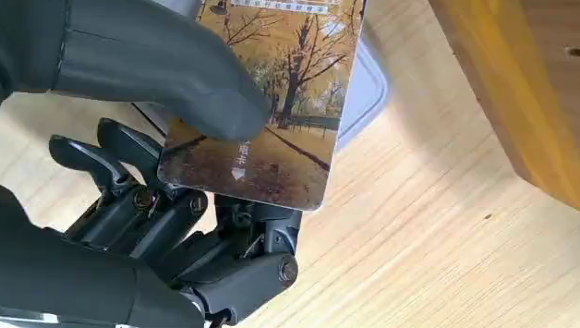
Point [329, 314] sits 25 cm from the camera.
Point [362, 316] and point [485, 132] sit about 14 cm from each other.
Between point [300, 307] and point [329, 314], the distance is 2 cm.
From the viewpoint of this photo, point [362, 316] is 26 cm away.
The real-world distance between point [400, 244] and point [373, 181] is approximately 5 cm.
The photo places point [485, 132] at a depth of 23 cm.
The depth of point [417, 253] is 25 cm.
